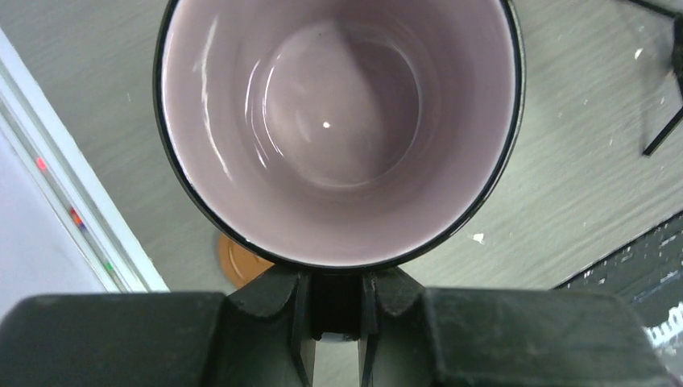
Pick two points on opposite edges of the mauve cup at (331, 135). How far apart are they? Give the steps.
Actual size ≈ 9.2 cm
Opposite edges: (161, 135), (515, 135)
Size in pixels = 515 - 161 = 354 px
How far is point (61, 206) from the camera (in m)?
0.36
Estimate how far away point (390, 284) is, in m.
0.09
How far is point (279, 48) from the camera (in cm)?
12.5
